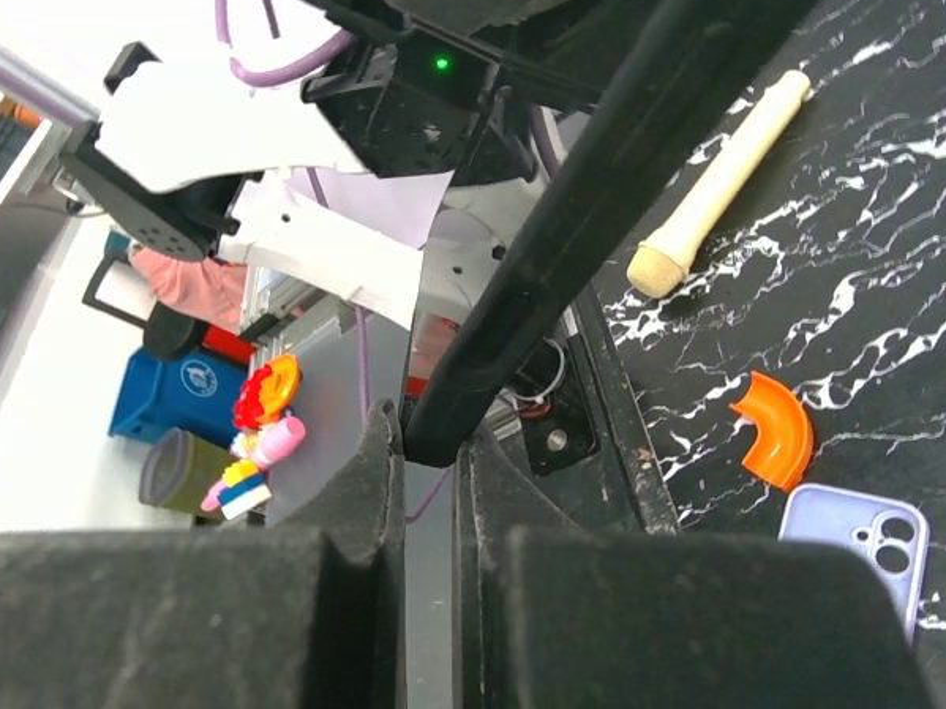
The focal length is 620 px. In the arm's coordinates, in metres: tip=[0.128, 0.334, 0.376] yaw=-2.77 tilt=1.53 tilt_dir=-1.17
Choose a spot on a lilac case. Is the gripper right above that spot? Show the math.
Lilac case: at (893, 551)
Spot straight below the gripper: (831, 647)
Gap right in the picture ≈ 0.083 m
Gap up in the picture ≈ -0.063 m (measured in the arm's xy plane; from this camera angle, the point appears above the landing spot)
Picture right, in the arm's axes = (cos(yaw), sin(yaw)) = (cos(-2.77), sin(-2.77)) = (-0.932, -0.363)
Picture up, in the arm's axes = (-sin(yaw), cos(yaw)) = (0.363, -0.932)
Move = gap right · picture right + gap up · picture up = 0.083 · (-0.932, -0.363) + (-0.063) · (0.363, -0.932) = (-0.100, 0.029) m
New position = tip + move = (0.128, 0.334) + (-0.100, 0.029) = (0.028, 0.363) m
Length of the move = √((-0.100)² + 0.029²) = 0.104 m
Lined up (within 0.02 m)? 0.104 ≥ 0.02, so no
